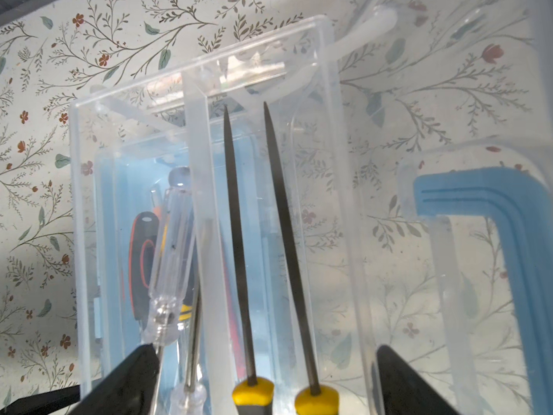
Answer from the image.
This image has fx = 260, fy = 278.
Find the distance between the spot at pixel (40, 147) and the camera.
34.0 cm
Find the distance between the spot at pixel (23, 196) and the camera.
34.0 cm
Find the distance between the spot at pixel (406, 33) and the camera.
24.9 cm
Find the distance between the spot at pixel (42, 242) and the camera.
32.5 cm
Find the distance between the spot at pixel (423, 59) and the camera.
24.4 cm
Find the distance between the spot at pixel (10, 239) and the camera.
33.8 cm
